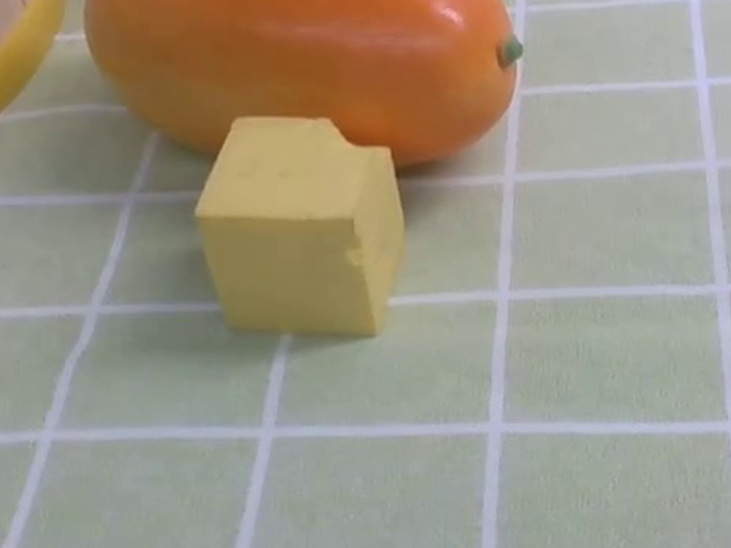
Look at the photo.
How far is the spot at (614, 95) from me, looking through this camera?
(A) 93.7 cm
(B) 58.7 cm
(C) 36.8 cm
C
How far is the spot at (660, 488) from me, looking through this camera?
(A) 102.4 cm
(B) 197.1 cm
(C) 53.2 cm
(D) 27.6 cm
D
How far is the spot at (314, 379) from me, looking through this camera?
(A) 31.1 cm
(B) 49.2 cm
A
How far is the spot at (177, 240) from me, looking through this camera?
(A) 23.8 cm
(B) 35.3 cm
B
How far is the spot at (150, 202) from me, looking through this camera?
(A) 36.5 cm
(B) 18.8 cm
A
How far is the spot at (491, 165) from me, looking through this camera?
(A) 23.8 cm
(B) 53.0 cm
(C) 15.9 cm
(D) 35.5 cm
D
